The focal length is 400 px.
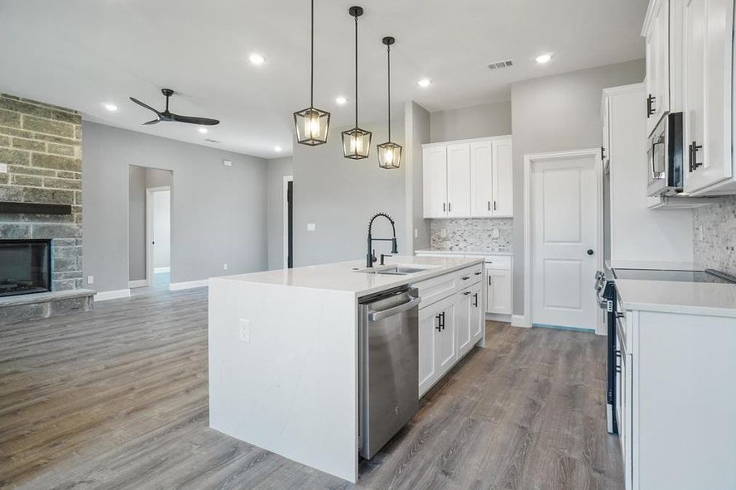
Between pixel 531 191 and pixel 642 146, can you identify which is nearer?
pixel 642 146

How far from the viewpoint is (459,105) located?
222 inches

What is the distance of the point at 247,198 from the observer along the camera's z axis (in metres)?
9.02

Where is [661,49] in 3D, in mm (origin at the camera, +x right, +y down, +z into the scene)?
(1656, -1103, 2249)

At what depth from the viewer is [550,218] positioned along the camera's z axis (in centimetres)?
472

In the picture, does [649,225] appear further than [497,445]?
Yes

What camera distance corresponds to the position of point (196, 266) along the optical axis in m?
8.05

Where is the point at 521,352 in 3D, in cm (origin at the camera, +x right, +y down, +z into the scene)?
(146, 102, 378)

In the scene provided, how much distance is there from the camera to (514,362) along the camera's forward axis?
11.4 feet

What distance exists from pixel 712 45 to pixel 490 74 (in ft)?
10.9

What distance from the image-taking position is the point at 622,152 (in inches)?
123

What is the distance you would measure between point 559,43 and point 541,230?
2013mm

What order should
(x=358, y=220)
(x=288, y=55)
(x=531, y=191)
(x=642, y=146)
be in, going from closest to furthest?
(x=642, y=146), (x=288, y=55), (x=531, y=191), (x=358, y=220)

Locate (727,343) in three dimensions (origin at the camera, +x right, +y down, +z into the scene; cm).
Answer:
(125, 34, 139)

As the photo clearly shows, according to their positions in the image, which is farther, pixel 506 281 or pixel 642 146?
pixel 506 281

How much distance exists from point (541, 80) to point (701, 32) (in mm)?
3370

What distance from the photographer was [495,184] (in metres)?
5.22

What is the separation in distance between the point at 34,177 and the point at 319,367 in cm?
573

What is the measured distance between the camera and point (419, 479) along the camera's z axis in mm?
1852

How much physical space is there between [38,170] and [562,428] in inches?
267

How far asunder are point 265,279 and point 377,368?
0.81m

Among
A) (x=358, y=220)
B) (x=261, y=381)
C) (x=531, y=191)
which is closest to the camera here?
(x=261, y=381)

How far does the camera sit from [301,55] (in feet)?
13.3
